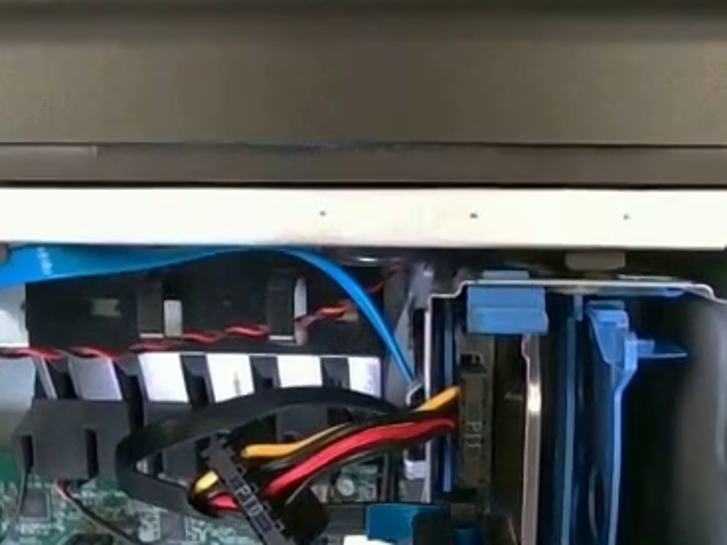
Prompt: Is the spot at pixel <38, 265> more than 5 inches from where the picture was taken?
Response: yes

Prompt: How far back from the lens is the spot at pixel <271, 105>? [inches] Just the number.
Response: 5.8

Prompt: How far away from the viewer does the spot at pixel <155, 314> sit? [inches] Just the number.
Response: 8.6

